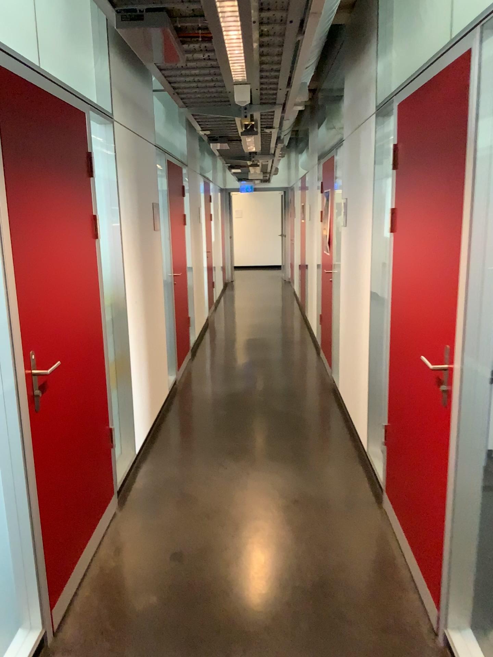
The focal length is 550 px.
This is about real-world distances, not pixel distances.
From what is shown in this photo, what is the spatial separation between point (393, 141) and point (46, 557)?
2.44 m

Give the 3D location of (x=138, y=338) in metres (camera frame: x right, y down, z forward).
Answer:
(-0.71, 0.12, 3.65)

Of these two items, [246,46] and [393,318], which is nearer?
[246,46]

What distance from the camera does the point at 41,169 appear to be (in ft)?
6.84

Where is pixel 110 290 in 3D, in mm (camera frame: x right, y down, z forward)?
(-749, -174, 3041)

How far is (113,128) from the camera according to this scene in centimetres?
330

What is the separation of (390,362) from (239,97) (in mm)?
1909

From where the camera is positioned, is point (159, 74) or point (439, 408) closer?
point (439, 408)

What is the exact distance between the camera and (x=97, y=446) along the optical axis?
9.18 feet

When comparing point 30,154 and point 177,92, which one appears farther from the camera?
point 177,92

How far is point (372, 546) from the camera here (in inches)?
105

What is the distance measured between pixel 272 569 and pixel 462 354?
1.38 meters

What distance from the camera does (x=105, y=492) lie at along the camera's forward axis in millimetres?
2910

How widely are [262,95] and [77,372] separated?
2053 millimetres

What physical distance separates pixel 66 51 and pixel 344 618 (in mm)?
3148

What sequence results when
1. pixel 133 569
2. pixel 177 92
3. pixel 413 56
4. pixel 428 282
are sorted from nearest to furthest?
pixel 428 282 → pixel 133 569 → pixel 413 56 → pixel 177 92

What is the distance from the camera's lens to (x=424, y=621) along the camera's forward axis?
85.7 inches

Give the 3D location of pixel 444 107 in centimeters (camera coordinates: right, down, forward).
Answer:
(70, -75, 192)

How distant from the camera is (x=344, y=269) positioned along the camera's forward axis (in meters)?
4.48

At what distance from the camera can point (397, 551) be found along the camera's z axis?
2.56m

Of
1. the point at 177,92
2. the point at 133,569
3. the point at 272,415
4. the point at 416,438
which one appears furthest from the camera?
the point at 272,415

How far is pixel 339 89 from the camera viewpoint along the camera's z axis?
432 centimetres

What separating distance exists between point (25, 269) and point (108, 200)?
4.23 ft
